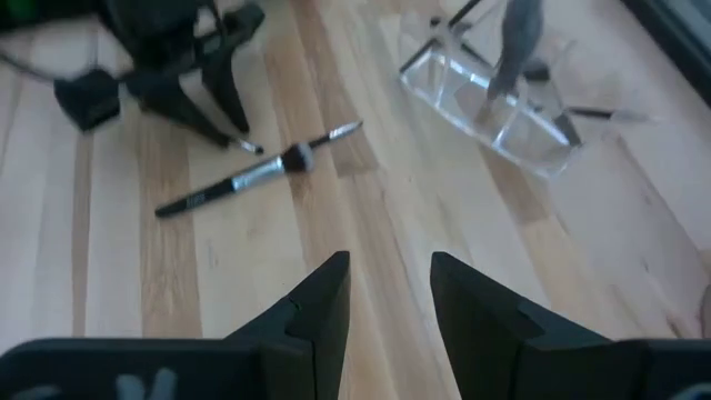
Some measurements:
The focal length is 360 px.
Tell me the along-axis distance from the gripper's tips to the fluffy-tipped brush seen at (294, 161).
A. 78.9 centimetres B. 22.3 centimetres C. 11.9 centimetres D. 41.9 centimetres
B
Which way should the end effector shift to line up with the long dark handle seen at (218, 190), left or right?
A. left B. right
A
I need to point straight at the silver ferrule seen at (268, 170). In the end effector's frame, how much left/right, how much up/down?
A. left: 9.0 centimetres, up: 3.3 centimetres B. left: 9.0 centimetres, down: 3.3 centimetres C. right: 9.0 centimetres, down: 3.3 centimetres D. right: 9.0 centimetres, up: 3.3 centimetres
B
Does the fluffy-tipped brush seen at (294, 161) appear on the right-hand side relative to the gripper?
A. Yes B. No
B
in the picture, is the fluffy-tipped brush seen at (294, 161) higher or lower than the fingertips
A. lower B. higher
B
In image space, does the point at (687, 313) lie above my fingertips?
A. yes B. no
B
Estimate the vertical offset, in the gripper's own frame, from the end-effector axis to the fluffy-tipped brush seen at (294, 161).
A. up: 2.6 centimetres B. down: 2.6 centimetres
B
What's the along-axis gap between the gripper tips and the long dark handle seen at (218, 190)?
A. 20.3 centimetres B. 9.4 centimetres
A
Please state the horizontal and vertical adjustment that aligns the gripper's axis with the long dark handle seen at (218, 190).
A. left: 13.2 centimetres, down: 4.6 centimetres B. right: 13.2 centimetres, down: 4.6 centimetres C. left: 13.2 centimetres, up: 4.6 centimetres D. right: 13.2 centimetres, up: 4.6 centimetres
A
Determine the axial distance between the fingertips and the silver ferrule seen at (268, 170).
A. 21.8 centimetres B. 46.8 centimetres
A
